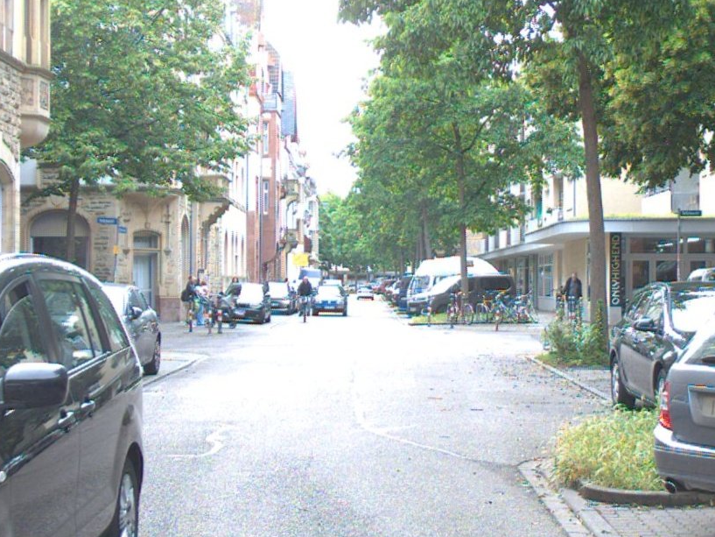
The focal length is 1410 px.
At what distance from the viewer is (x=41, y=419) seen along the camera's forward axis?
5.55m

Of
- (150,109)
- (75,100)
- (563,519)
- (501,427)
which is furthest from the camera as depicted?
(150,109)

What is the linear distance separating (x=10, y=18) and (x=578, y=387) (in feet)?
45.3

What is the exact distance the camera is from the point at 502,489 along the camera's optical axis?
10.2 m

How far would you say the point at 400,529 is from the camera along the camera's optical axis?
863cm

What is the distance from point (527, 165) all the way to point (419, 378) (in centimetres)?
3034

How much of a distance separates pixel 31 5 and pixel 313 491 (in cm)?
2029

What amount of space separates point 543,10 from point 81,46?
18.8 m

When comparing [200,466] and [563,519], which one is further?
[200,466]

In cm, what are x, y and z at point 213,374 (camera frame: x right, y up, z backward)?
(-237, -166, -2342)

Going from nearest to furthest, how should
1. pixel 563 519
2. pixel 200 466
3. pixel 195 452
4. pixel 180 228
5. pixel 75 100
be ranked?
pixel 563 519 < pixel 200 466 < pixel 195 452 < pixel 75 100 < pixel 180 228

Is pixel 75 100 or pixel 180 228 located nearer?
pixel 75 100

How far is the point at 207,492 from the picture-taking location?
33.6ft

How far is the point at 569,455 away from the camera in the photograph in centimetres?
1055

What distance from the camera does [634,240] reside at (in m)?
53.6

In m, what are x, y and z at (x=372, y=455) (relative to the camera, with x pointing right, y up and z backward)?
(0.13, -1.55, -12.29)

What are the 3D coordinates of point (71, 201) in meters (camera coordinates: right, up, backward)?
(-8.26, 1.84, -41.14)

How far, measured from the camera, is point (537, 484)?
10.5 metres

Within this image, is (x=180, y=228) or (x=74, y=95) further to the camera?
(x=180, y=228)

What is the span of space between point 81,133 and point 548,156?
1833 centimetres

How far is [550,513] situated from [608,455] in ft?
4.16

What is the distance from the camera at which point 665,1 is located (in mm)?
24063

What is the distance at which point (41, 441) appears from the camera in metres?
5.52
